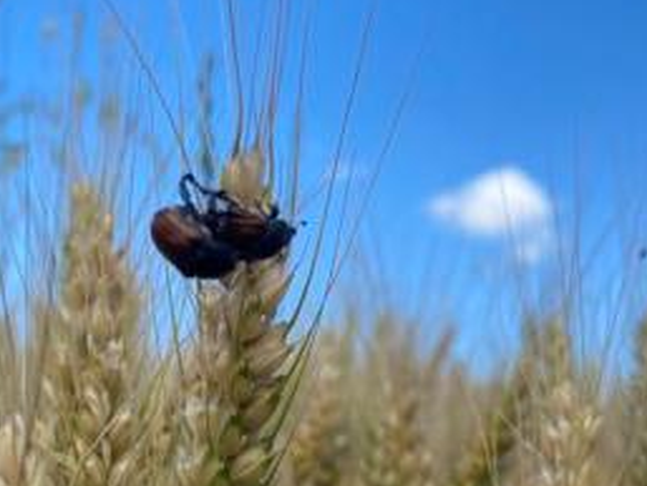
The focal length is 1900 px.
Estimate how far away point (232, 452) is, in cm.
23.7
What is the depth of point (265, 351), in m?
0.241
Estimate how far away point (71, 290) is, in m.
0.263
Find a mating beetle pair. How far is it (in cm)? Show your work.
Pixel: (217, 232)
Edge pixels: (152, 227), (293, 235)
Size in the image = √((293 - 152)² + (235 - 227)²) = 141 px
Real size ≈ 1.8 cm
Depth = focal length · real size / size in the image = 1900 · 1.8 / 141 = 24.3 cm
